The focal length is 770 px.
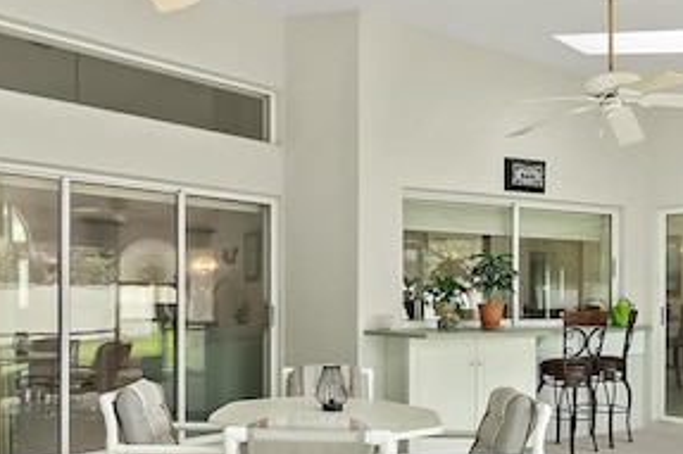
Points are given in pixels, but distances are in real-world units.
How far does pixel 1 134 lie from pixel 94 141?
0.59m

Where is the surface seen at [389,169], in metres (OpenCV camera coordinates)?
(0.36, -0.41, 5.88)

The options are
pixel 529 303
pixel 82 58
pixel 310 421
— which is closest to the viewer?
pixel 310 421

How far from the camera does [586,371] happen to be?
19.7 ft

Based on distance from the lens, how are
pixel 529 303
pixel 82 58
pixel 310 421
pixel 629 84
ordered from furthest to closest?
pixel 529 303
pixel 82 58
pixel 629 84
pixel 310 421

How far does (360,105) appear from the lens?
5.77 metres

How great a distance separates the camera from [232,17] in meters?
5.79

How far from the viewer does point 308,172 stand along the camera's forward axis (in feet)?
19.5

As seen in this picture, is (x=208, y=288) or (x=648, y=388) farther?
(x=648, y=388)

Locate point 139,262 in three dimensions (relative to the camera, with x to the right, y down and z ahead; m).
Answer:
(-1.40, 0.26, 5.30)

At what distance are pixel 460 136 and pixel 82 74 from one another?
2.93 metres

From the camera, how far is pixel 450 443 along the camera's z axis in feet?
18.4

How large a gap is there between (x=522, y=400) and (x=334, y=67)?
3.39m

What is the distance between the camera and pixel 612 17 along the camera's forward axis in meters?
4.89

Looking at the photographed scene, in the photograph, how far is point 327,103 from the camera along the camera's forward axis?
5901mm

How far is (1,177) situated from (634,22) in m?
4.07

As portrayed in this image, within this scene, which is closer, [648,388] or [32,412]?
[32,412]

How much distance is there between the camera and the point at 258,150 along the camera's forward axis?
19.3 feet

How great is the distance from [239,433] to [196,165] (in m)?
3.18

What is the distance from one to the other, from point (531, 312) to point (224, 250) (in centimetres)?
279

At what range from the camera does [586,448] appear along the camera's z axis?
6202mm

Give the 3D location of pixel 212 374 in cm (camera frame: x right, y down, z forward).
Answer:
(-97, 112, 566)
